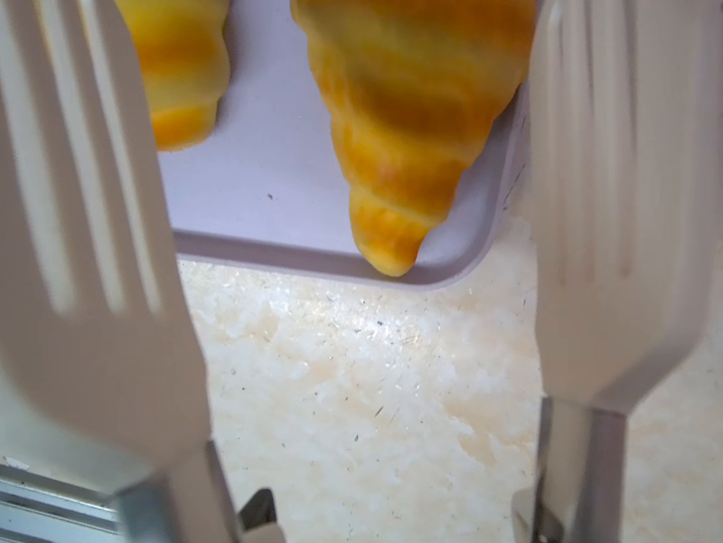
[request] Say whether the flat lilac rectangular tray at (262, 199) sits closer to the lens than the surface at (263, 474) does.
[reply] yes
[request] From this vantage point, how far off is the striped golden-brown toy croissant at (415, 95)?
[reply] Around 12.2 cm.
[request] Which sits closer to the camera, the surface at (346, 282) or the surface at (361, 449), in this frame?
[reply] The surface at (346, 282) is nearer the lens.
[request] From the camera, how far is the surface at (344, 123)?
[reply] 13.3 cm.
